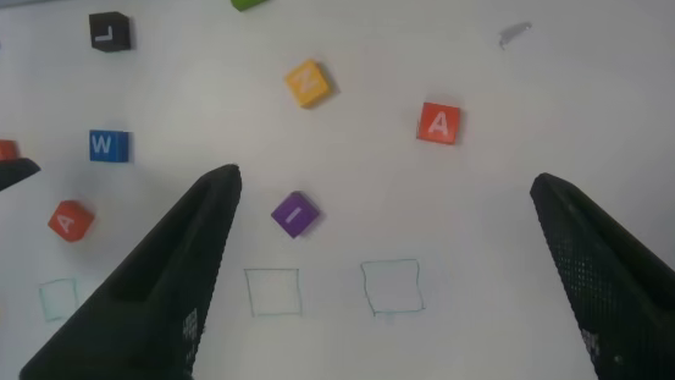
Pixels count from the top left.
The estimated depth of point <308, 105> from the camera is 34.5 centimeters.
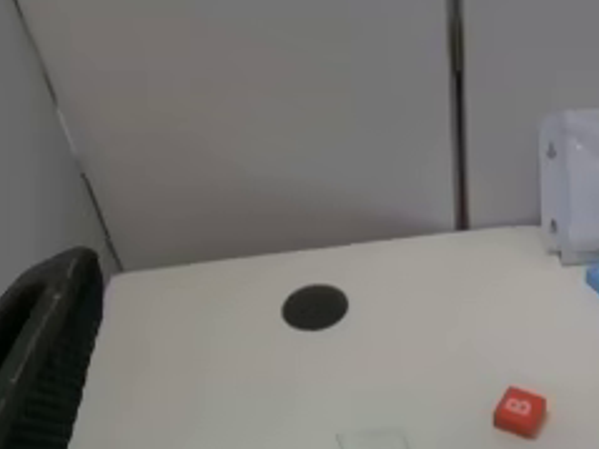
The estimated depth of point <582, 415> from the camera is 57.5 centimeters.
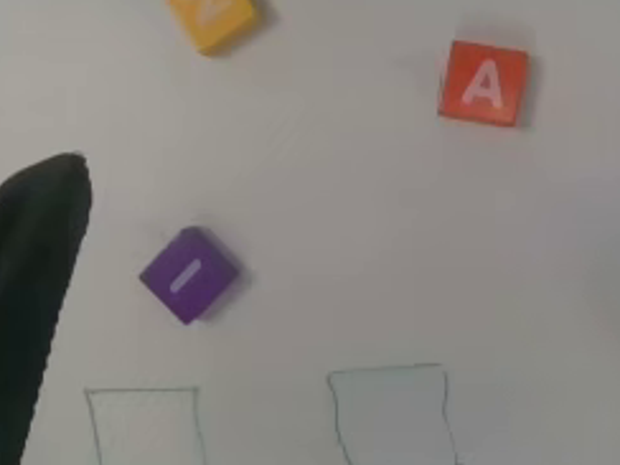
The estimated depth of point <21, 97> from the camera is 36.8 centimeters.
